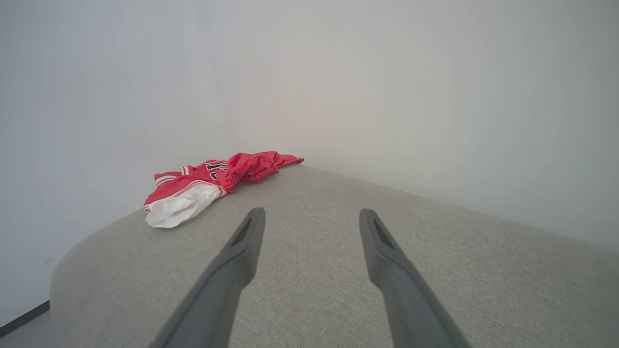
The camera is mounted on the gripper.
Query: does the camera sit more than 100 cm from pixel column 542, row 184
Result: No
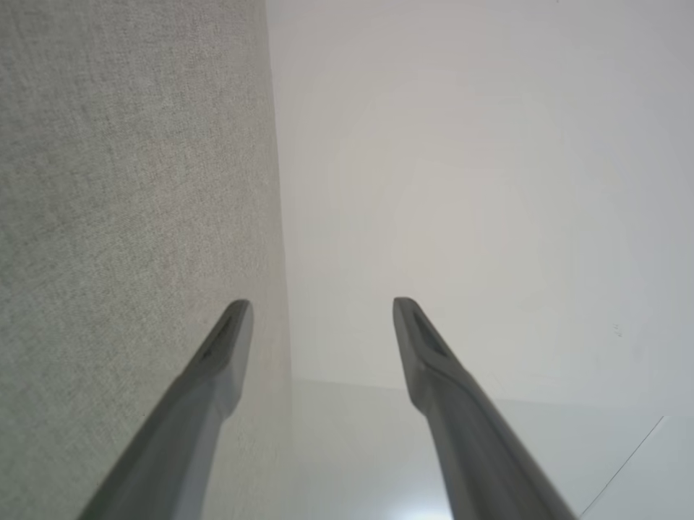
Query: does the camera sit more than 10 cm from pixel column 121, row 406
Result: Yes
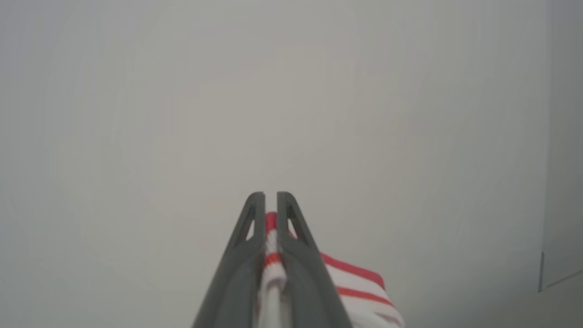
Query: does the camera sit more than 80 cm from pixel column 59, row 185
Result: No
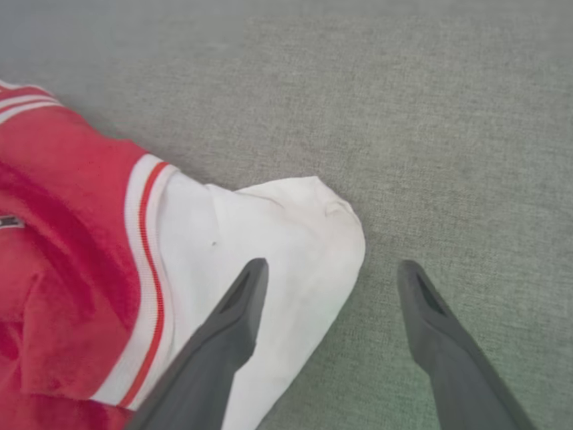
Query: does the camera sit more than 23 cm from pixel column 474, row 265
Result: No
